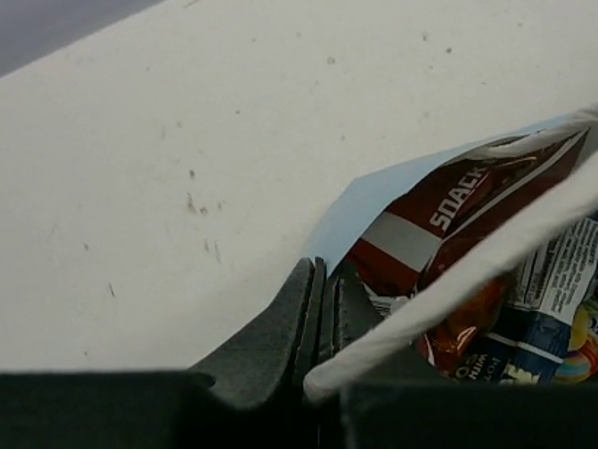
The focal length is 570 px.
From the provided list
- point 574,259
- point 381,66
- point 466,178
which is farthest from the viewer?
point 381,66

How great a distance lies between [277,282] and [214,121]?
0.548 ft

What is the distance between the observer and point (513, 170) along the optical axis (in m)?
0.198

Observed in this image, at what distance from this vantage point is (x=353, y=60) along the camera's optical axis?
516mm

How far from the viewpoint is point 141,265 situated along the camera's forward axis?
1.577 ft

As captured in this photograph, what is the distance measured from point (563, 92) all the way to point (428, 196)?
1.085ft

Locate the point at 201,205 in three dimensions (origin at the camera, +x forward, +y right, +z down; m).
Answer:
(0.490, -0.082, -0.016)

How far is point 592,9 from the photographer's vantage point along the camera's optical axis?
487mm

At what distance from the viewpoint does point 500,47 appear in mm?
491

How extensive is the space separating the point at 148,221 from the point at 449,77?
290 millimetres

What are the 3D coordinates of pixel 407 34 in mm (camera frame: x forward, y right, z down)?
(515, 101, -178)

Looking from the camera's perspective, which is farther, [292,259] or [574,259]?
[292,259]

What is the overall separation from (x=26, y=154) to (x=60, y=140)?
0.033 m

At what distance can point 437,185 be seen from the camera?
203 millimetres

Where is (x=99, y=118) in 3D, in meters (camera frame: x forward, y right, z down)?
(0.546, -0.186, -0.100)

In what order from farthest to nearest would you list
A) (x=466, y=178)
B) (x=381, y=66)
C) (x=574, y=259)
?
(x=381, y=66) > (x=574, y=259) > (x=466, y=178)

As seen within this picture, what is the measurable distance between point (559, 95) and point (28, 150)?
0.484 metres

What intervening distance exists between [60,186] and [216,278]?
178 millimetres

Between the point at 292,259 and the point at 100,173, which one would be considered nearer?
the point at 292,259

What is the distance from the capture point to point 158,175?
510 mm

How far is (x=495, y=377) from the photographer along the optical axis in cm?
23.3

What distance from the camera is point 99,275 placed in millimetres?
485

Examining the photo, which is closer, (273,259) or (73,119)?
(273,259)
